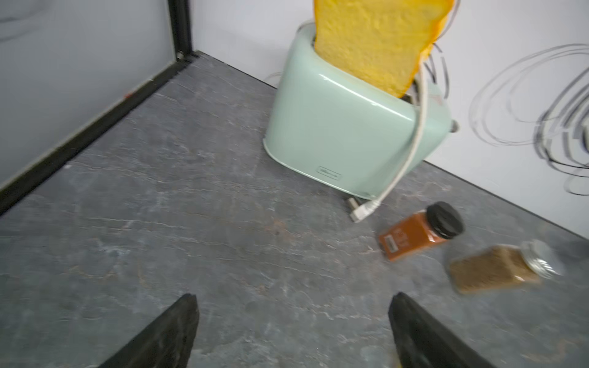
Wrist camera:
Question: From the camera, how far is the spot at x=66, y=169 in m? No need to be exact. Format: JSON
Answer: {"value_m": 0.24}

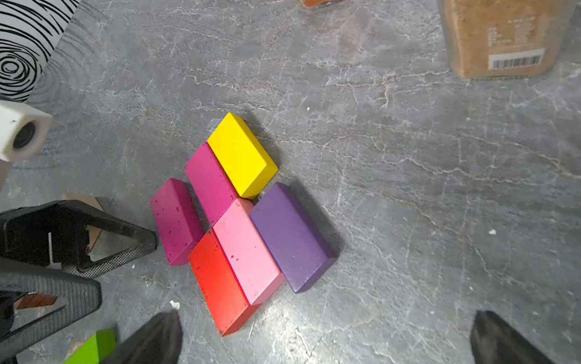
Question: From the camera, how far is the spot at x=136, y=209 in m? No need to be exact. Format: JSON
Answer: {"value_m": 0.31}

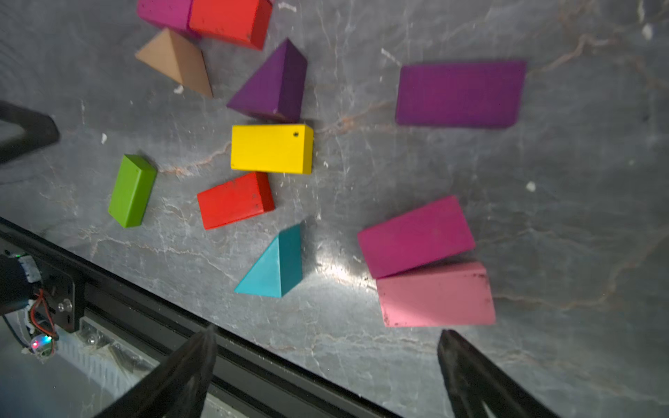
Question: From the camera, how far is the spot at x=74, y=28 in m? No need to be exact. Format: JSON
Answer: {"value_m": 0.25}

